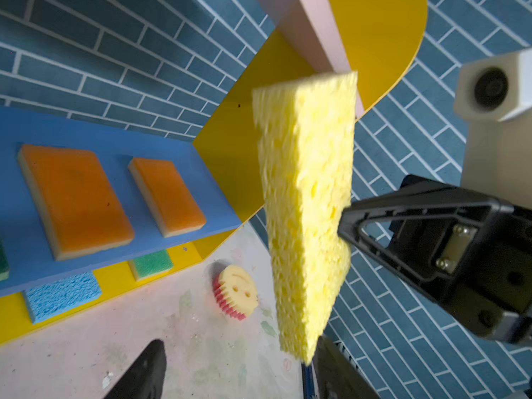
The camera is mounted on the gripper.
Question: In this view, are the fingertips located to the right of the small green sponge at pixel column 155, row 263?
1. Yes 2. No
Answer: 1.

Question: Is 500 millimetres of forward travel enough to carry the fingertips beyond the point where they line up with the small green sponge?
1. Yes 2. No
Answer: 1.

